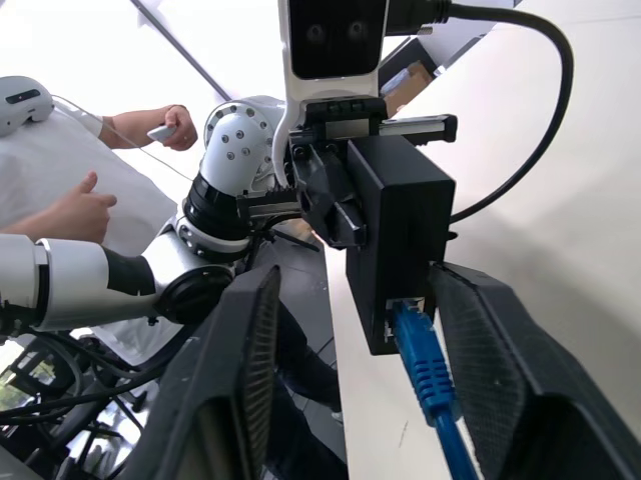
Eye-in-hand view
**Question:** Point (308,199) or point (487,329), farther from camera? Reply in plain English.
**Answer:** Point (308,199) sits farther back.

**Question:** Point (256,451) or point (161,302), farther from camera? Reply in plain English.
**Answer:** Point (161,302) sits farther back.

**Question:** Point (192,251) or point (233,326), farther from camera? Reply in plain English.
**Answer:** Point (192,251) sits farther back.

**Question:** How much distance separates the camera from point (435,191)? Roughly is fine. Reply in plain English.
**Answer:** Roughly 98 mm.

